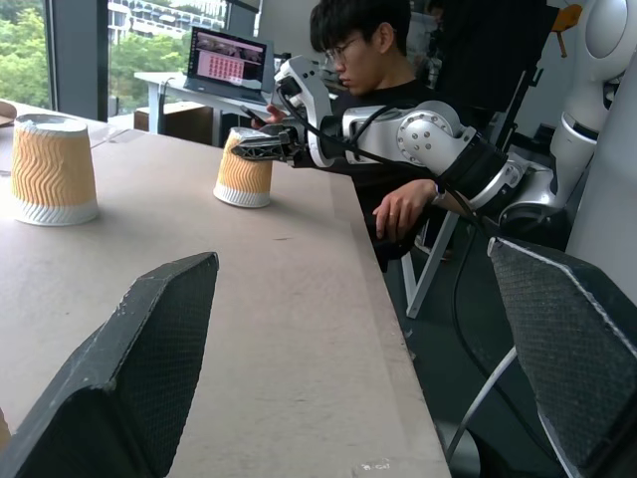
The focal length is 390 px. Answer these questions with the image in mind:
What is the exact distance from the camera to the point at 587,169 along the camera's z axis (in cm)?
37.1

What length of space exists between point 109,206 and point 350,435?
330 mm

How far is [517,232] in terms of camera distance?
0.41 meters

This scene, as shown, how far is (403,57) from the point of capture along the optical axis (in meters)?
0.89

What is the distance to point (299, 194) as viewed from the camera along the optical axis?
1.903 feet

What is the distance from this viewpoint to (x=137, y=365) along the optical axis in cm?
6.2

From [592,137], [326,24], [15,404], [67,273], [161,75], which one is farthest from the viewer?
[161,75]

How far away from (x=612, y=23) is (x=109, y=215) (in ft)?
1.52

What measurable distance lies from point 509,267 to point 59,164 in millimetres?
372

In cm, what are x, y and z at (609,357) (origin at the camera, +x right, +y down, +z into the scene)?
(4.6, 1.8, 6.2)

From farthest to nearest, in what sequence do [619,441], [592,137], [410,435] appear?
[592,137] → [410,435] → [619,441]

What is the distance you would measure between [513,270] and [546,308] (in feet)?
0.05

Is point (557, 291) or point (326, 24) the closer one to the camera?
point (557, 291)

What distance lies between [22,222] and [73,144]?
3.22 inches

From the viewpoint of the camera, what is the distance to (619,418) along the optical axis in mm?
61

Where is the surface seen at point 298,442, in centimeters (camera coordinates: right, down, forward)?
(-1.1, 11.2, 21.9)

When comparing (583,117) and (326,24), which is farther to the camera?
(326,24)

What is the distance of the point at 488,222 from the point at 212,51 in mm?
1247

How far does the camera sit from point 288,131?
46.3cm

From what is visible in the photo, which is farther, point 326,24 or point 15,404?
point 326,24

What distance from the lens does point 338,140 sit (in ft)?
1.45

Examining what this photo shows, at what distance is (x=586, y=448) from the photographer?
2.64 inches

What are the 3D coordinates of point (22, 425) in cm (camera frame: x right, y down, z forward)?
(-4.0, 2.5, 5.4)
